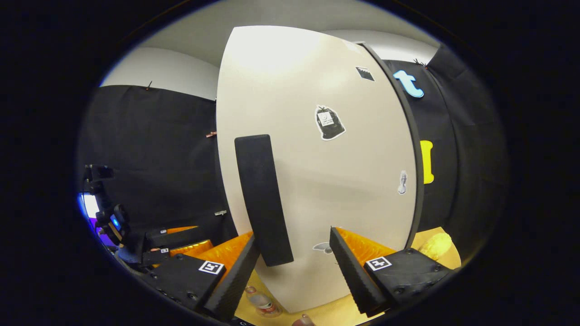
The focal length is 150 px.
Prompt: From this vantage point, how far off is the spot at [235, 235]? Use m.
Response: 0.928 m

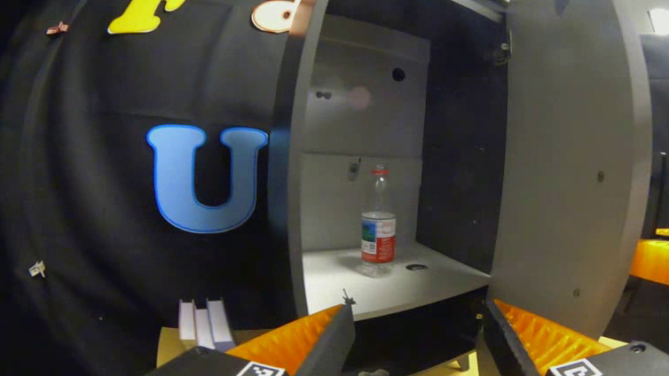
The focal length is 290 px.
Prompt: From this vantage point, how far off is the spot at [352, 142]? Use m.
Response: 0.643 m

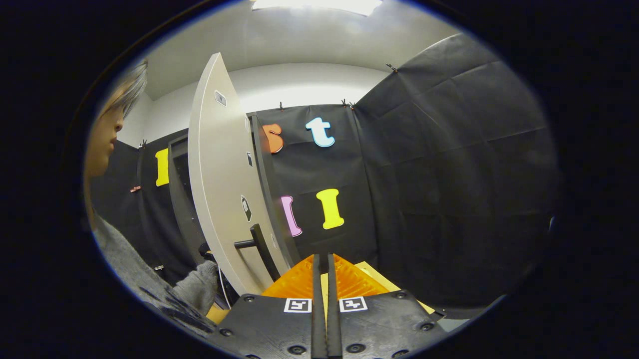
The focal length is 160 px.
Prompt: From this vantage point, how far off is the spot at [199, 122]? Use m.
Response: 0.120 m

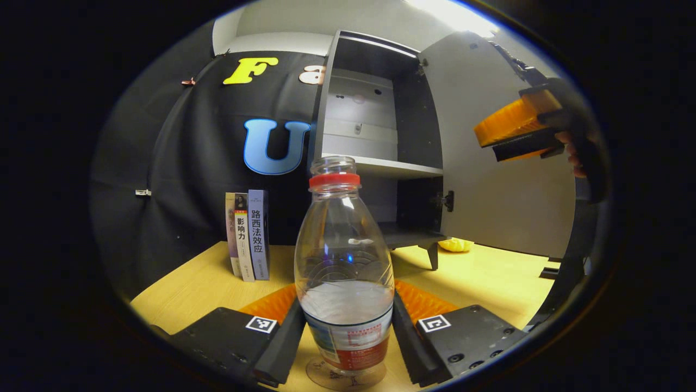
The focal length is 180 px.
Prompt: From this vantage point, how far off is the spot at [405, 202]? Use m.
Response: 0.647 m

